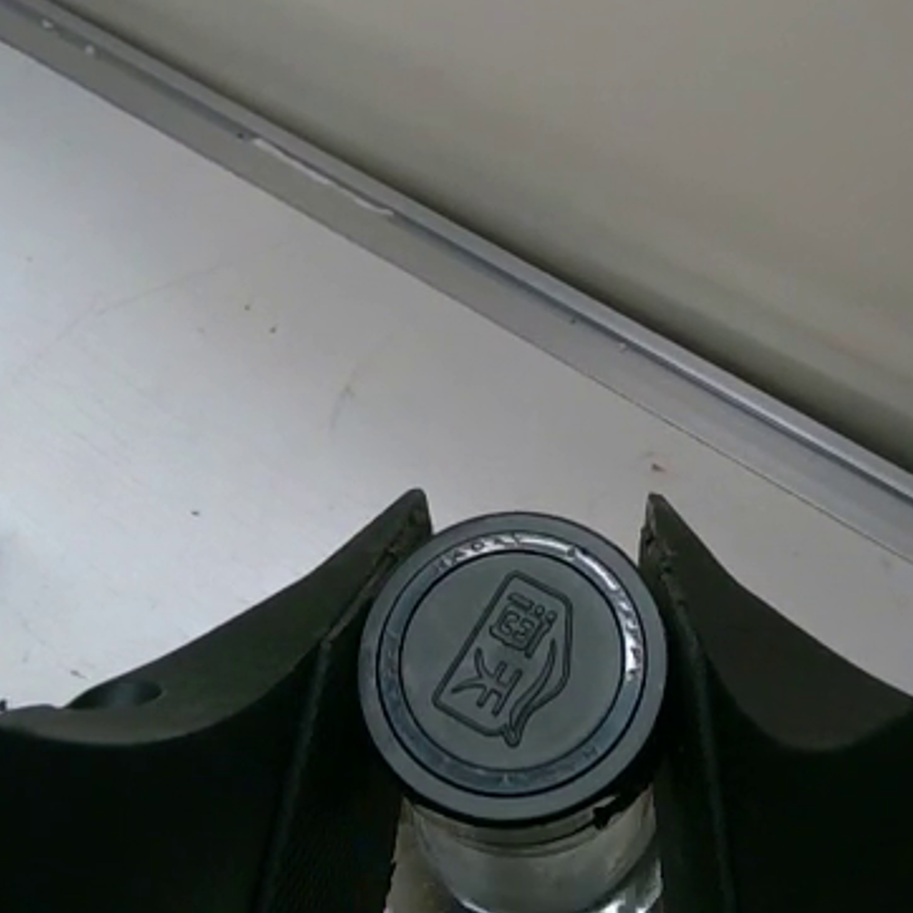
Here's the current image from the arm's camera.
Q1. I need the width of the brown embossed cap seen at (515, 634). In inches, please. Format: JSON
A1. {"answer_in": 1.2}

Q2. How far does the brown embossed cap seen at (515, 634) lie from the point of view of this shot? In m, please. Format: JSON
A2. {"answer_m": 0.099}

